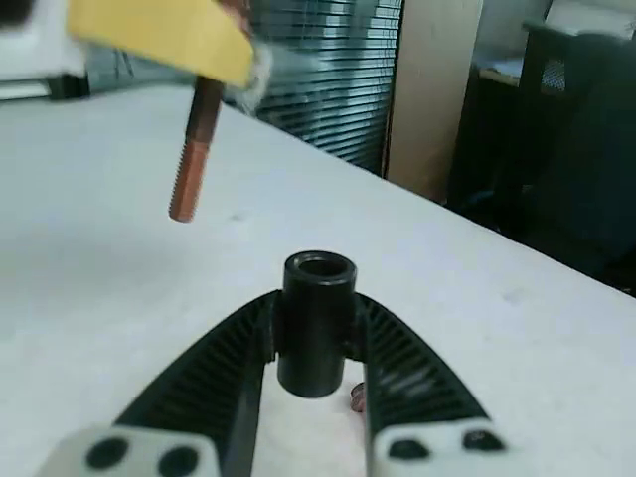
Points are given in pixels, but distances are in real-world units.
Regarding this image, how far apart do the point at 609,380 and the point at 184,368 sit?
0.318 metres

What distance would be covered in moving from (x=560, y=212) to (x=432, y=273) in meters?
0.165

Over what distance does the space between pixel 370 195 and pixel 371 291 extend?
0.561ft

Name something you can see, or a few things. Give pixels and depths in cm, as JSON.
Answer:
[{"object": "short black cylindrical sleeve", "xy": [318, 339], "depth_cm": 12.3}]

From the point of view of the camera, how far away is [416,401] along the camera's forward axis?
89 mm

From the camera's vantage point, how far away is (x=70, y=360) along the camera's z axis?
0.253 meters

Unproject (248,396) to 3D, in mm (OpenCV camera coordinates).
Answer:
(-14, 36, 99)

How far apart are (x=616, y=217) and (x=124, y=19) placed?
43.5cm

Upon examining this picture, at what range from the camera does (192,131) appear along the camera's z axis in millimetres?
160

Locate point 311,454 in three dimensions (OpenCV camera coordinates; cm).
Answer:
(-0.1, 11.3, 22.8)

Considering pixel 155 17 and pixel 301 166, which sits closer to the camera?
pixel 155 17

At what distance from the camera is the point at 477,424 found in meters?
0.080

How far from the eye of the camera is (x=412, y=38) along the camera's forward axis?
3.327 feet

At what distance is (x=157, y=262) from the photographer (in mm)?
340

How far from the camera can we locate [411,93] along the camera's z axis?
107.8 centimetres

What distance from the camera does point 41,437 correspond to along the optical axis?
0.698ft

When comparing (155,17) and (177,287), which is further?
(177,287)

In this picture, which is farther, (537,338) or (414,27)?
(414,27)
